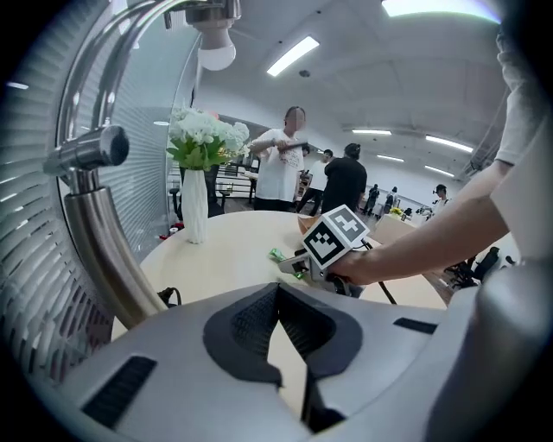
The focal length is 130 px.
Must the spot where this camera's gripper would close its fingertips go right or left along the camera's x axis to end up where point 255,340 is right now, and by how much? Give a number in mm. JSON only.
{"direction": "left", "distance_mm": 22}

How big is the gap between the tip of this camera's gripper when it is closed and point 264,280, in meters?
0.198

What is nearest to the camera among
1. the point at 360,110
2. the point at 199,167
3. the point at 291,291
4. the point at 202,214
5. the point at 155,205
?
the point at 291,291

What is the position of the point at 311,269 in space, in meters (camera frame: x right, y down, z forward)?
(0.064, 0.090, 0.226)

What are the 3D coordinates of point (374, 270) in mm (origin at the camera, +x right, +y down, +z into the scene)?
(153, 78, 168)

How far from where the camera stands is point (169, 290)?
159 millimetres

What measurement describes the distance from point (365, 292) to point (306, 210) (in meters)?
3.623

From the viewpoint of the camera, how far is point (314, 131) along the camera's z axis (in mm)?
3605

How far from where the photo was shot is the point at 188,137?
20.2cm

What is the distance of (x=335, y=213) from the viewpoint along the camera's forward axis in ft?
0.643

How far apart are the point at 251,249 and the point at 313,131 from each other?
4.525 metres

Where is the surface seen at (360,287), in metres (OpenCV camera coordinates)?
(0.164, 0.129, 0.211)

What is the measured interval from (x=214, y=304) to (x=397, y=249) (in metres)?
0.233

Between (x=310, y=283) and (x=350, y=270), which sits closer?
(x=350, y=270)

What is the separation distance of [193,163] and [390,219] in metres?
2.504

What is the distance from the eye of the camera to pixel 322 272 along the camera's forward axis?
0.205m

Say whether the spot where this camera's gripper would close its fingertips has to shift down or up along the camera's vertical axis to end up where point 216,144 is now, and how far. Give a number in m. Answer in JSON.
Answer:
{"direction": "up", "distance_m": 0.227}

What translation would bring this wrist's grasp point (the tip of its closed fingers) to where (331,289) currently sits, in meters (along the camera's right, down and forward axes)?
(0.098, 0.080, 0.114)

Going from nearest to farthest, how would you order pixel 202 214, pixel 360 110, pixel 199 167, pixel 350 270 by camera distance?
1. pixel 350 270
2. pixel 199 167
3. pixel 202 214
4. pixel 360 110

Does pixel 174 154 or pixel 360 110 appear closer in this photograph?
pixel 174 154

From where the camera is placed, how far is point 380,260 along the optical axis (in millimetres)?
163

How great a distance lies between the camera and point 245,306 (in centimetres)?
6.6

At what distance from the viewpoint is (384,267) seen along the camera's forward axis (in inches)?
6.21

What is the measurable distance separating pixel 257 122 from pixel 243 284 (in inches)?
148.20

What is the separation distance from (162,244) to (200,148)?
292 mm

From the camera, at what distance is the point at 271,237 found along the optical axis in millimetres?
476

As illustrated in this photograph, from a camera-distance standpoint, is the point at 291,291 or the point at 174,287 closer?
the point at 291,291
